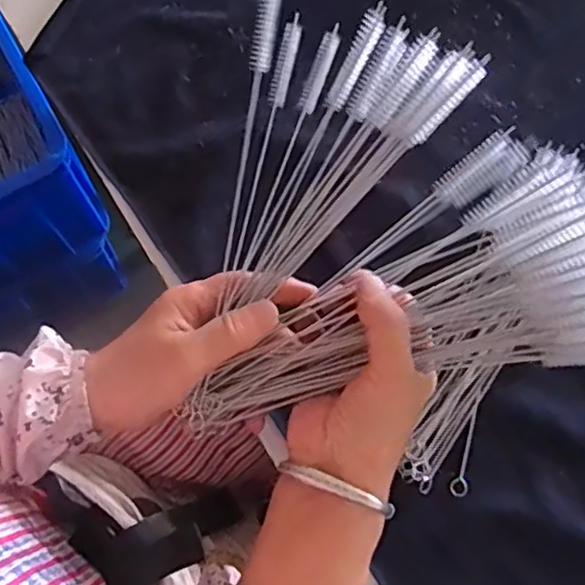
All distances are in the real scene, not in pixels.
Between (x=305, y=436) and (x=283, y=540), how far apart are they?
53 millimetres

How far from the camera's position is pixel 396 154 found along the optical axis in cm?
35.5

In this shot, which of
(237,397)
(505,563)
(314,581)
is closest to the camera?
(314,581)

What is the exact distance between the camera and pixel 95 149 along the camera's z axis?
1.571 ft

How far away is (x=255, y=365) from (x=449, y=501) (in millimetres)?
162

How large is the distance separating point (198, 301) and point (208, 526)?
187 millimetres

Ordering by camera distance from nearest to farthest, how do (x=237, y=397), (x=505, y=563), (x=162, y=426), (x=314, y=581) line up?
(x=314, y=581) → (x=237, y=397) → (x=505, y=563) → (x=162, y=426)

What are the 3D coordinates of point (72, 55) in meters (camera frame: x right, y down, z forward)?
(-0.180, -0.193, 0.499)

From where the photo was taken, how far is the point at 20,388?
332 mm

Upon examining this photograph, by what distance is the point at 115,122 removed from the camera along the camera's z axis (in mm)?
485

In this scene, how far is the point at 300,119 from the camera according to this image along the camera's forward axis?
14.68 inches

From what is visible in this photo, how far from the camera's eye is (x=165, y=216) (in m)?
0.468

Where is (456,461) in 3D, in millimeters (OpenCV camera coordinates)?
(105, 109, 434)

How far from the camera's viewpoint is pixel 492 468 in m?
0.437

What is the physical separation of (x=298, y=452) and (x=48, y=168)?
47.4 cm

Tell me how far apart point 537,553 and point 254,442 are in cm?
19.9

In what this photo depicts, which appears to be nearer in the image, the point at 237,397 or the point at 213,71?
the point at 237,397

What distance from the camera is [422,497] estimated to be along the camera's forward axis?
42.4 centimetres

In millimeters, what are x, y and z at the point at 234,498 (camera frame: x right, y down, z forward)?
(-45, 157, 497)

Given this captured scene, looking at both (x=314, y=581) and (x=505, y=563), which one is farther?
(x=505, y=563)

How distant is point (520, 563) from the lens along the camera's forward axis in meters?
0.422

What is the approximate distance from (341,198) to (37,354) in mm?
189

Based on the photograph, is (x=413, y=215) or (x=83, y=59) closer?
(x=413, y=215)
